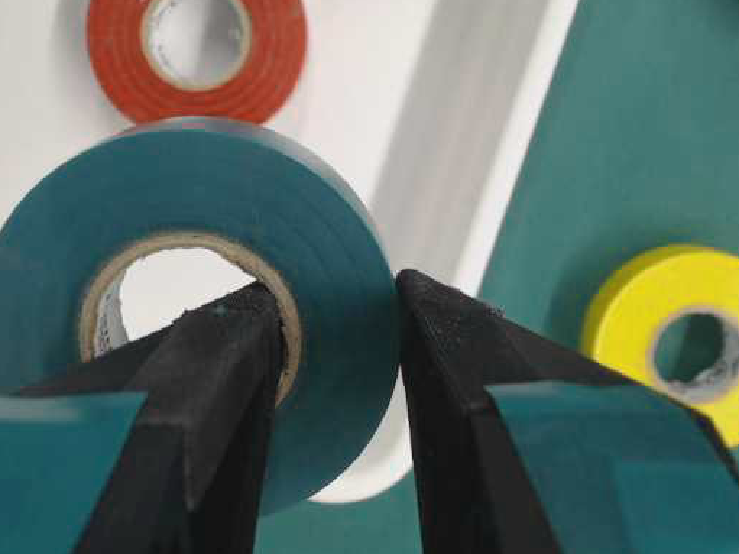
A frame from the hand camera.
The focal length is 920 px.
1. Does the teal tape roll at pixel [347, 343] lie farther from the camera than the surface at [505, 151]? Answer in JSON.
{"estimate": false}
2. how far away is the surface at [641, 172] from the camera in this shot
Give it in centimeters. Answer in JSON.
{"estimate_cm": 33.9}
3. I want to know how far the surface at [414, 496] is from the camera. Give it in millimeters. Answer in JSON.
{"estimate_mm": 358}
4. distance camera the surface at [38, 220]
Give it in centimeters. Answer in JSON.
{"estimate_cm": 13.7}
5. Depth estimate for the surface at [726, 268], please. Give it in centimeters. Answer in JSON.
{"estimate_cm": 32.8}
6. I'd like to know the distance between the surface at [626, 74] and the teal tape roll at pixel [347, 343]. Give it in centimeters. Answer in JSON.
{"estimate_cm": 22.3}
